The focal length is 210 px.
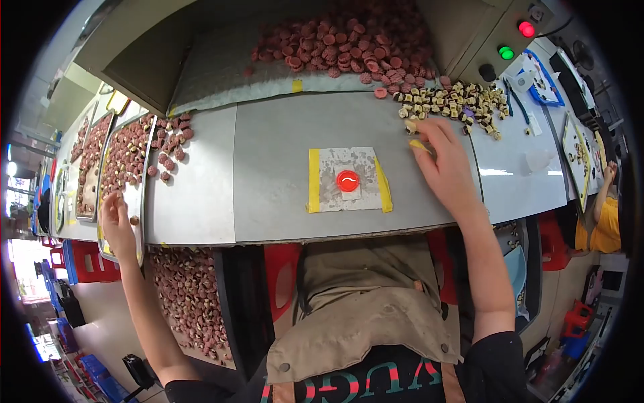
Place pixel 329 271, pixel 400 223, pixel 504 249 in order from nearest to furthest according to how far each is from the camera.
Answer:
pixel 400 223 → pixel 329 271 → pixel 504 249

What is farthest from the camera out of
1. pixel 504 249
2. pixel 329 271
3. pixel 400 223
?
pixel 504 249

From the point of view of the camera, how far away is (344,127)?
0.29m

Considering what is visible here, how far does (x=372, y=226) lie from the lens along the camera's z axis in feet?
0.91

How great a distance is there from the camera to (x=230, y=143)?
0.995ft

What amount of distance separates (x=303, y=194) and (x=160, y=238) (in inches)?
11.28

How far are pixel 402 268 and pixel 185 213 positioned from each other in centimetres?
42.4

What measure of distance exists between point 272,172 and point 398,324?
256 millimetres

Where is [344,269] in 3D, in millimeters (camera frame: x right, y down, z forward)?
(51, 125, 403)

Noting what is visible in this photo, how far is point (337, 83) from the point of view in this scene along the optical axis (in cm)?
28.6

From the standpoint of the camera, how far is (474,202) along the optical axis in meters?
0.20

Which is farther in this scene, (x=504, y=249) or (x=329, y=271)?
(x=504, y=249)

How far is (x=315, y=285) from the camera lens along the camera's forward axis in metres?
0.41

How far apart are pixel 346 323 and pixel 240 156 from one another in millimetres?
284

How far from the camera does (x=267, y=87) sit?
0.952 ft

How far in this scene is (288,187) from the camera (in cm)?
29.0

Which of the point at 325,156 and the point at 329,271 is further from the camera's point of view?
the point at 329,271

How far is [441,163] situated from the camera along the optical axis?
0.22 metres

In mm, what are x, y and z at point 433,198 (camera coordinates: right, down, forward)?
(169, -14, 273)

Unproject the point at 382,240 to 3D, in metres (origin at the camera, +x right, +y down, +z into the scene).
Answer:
(0.128, 0.067, 0.399)

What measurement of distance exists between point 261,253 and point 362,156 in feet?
1.35

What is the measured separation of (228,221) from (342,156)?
195 millimetres
